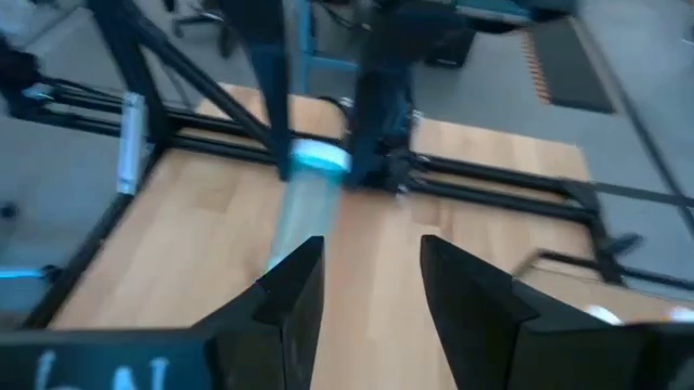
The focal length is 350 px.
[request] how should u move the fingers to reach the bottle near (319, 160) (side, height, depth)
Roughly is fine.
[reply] 1 in left, 1 in up, 2 in forward.
